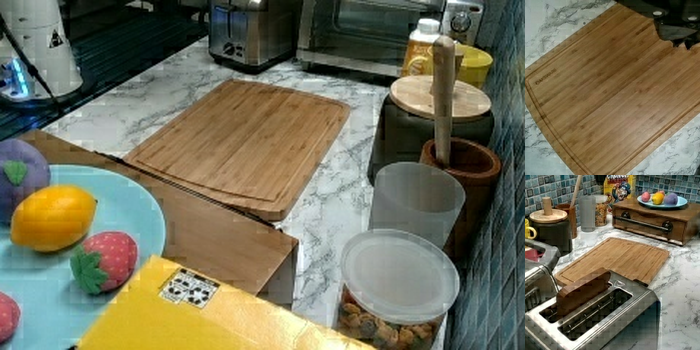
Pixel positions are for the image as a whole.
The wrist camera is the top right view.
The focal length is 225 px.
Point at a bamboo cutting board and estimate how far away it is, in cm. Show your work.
Pixel: (630, 90)
Edges: (589, 23), (671, 135)
Size in the image = sqrt((671 - 589)**2 + (135 - 23)**2) = 139 px
Actual size ~ 29.3 cm
Distance from the camera = focal length * actual size / size in the image = 225 * 29.3 / 139 = 47.4 cm
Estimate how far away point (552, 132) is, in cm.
45.0
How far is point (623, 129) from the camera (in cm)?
44.8
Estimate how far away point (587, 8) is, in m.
0.511
